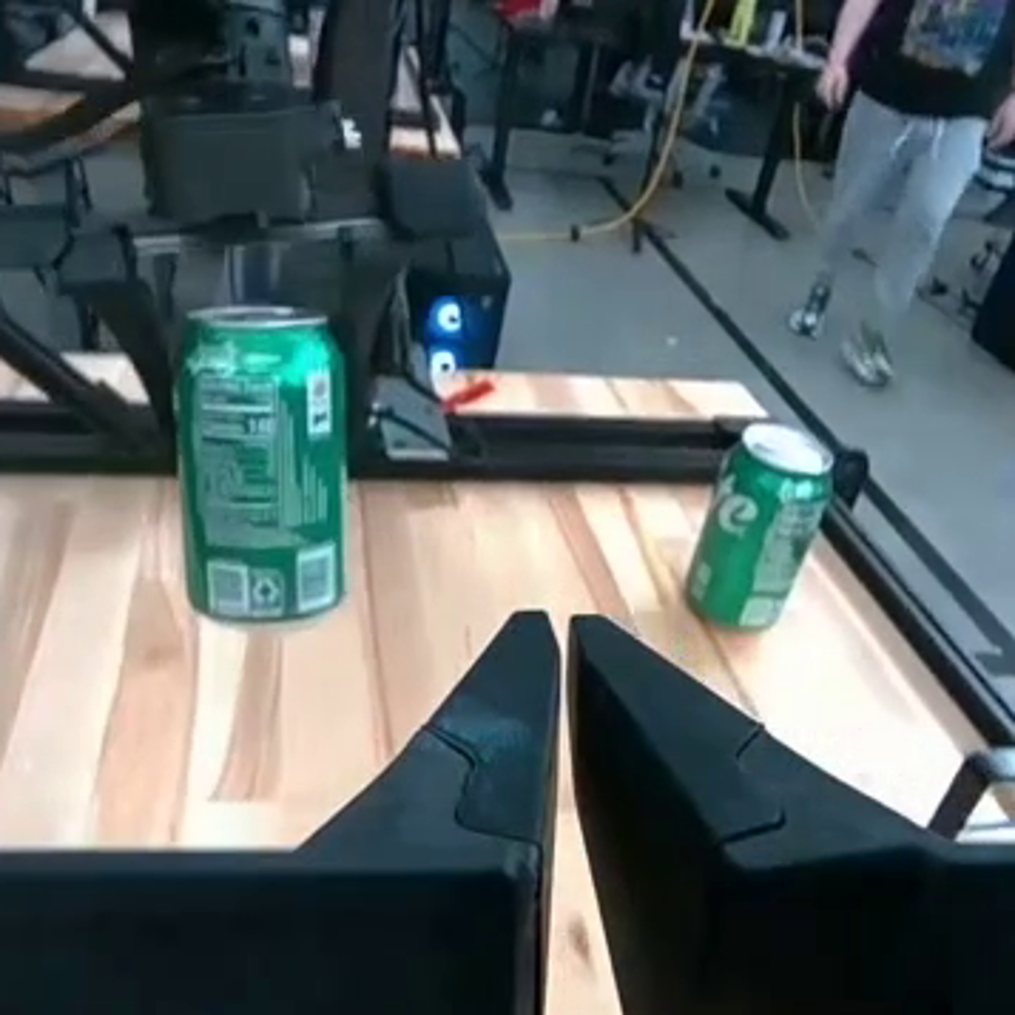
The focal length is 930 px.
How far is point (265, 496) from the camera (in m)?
0.343
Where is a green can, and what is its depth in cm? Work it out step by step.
Location: (260, 382)
Edge pixels: (261, 308), (261, 621)
Span in the image = 621 - 308 = 313 px
Physical span ≈ 12.1 cm
Distance from the camera = focal length * physical span / span in the image = 930 * 12.1 / 313 = 36.0 cm
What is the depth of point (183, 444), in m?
0.343
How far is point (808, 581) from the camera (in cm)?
64.4
